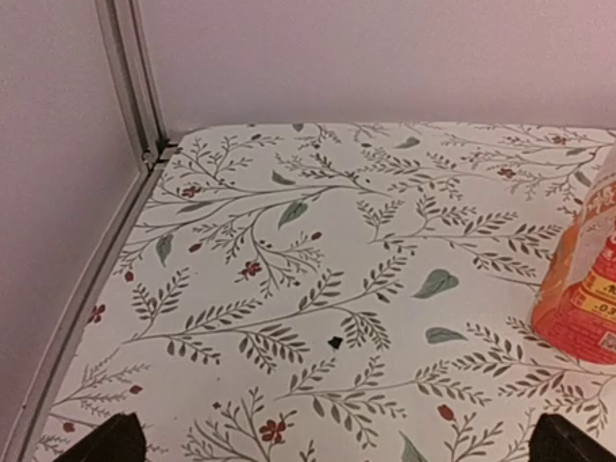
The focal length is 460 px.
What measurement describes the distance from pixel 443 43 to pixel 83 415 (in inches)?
16.26

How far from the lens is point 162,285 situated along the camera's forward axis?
291 mm

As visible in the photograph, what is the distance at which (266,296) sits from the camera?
27.8 centimetres

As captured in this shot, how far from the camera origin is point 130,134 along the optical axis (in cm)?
44.2

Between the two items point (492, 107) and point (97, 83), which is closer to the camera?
point (97, 83)

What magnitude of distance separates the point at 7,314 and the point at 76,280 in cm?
8.8

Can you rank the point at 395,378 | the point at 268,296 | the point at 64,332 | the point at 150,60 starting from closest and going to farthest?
the point at 395,378 < the point at 268,296 < the point at 64,332 < the point at 150,60

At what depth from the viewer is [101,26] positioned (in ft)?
1.231

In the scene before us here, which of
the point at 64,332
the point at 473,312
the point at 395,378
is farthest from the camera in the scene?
the point at 64,332

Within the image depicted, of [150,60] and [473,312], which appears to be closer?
[473,312]

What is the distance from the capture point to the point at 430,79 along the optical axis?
42.0cm

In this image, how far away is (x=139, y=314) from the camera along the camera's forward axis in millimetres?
274

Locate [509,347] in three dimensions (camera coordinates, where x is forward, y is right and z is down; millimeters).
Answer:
(233, 111, 66)

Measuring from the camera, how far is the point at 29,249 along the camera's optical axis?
0.950 ft

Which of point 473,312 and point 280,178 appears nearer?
point 473,312

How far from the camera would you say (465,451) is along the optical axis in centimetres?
19.3

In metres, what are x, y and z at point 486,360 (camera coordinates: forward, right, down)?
(0.229, 0.096, 0.071)

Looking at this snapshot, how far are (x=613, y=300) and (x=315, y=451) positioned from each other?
0.499ft

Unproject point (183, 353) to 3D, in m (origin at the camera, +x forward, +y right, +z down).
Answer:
(0.250, -0.071, 0.070)

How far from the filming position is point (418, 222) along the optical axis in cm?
31.9

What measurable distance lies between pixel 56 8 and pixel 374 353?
1.134 ft

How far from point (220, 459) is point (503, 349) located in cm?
15.9

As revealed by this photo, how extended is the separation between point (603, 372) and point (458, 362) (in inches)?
3.35
